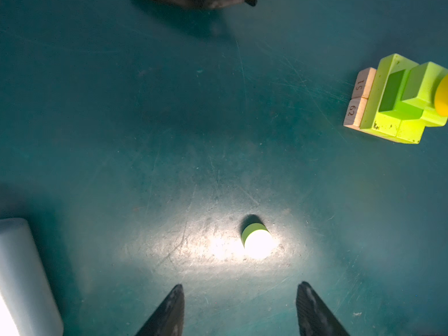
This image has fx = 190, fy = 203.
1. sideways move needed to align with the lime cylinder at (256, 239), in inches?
right by 0.7 in
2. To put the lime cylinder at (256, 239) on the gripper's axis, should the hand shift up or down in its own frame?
down
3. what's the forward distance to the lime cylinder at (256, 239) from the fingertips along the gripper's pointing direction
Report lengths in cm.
8.2 cm
